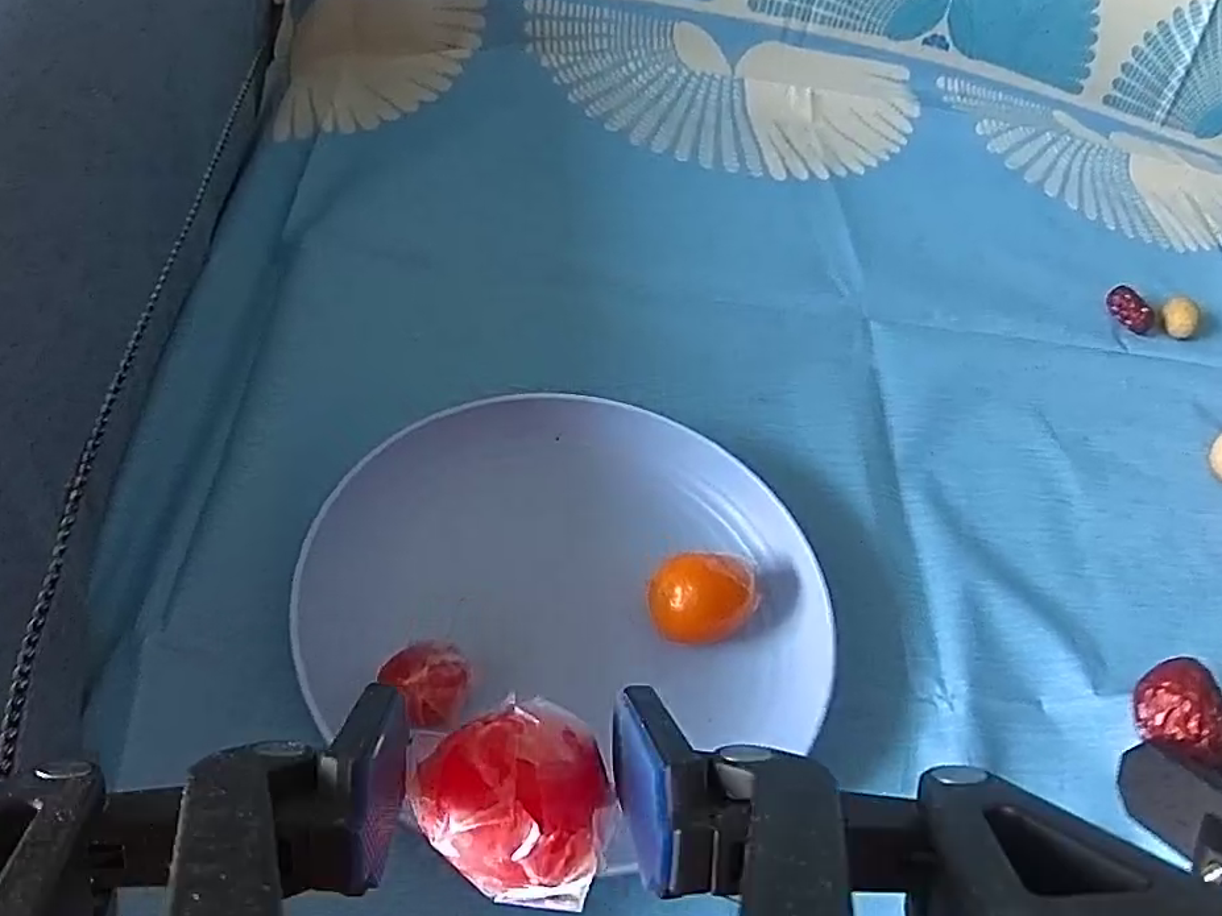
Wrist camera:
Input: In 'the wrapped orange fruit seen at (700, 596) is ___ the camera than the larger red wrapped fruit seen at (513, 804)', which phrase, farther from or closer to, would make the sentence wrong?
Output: closer to
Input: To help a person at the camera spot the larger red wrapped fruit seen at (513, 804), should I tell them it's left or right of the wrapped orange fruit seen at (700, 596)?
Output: left
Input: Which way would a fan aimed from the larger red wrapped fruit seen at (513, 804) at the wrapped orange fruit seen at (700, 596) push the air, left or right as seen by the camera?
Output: right
